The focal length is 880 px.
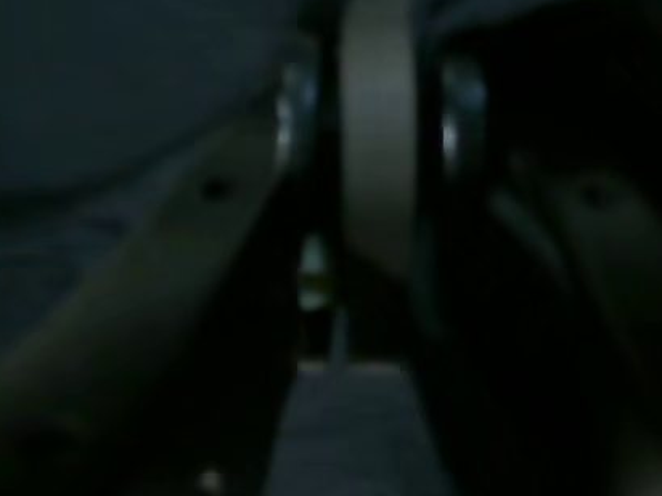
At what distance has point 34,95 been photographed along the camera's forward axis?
23.5cm

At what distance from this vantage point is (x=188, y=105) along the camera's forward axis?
207 millimetres

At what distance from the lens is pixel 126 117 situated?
0.22 m

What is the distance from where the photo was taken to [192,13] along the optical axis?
198 mm

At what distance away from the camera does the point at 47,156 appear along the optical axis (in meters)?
0.24

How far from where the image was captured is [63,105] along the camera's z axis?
23.1 cm
